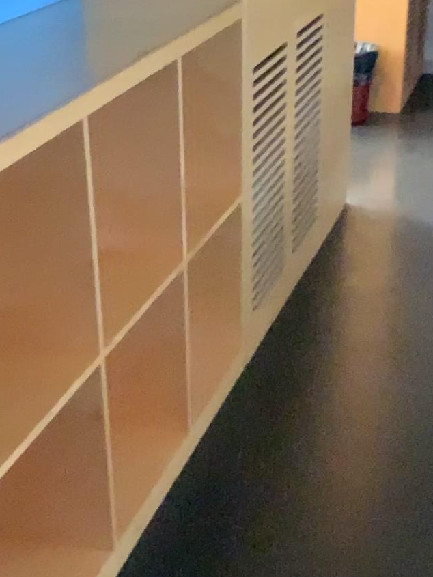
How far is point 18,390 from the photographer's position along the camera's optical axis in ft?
6.91

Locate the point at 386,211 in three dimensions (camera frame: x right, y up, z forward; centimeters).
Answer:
(73, 32, 468)

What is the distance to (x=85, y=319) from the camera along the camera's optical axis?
7.77ft

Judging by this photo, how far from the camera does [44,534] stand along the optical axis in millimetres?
2402

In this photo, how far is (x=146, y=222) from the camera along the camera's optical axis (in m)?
2.74

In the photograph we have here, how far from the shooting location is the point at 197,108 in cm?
307

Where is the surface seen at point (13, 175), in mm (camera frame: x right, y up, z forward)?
(-383, 210, 2103)

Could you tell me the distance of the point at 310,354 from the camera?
3435 mm

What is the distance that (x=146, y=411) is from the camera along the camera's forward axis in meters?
2.79

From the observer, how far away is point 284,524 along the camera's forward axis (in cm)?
260

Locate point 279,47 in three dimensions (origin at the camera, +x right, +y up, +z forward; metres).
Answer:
(0.20, 0.75, 3.49)

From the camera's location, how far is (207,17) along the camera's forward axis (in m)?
2.98
